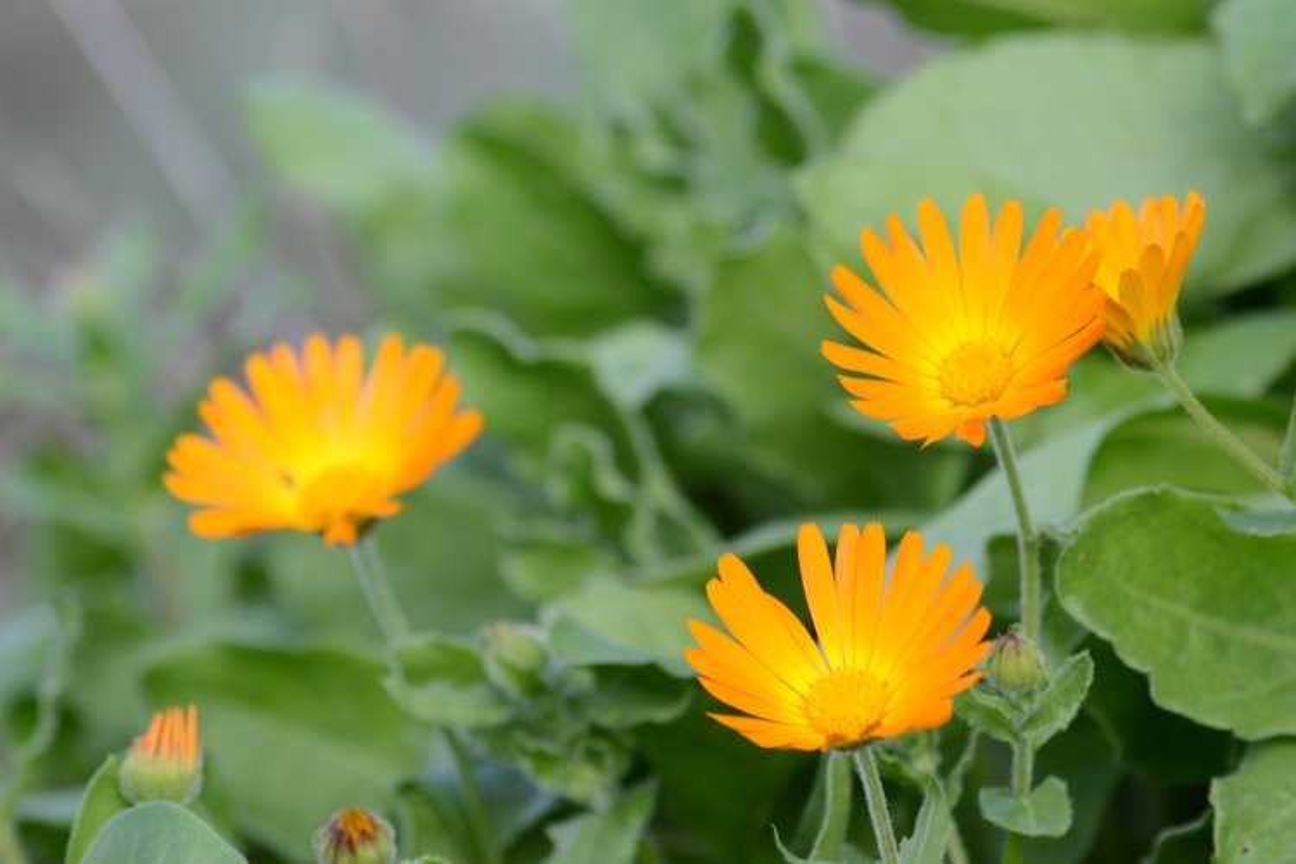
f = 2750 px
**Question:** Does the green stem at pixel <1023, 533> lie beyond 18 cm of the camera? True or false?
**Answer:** true

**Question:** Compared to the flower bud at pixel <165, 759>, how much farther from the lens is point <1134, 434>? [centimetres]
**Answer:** 6.9

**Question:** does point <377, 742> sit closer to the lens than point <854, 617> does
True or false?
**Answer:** false

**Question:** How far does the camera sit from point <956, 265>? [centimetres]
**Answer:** 38.9

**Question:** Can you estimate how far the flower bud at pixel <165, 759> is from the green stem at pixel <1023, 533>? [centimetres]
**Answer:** 13.4

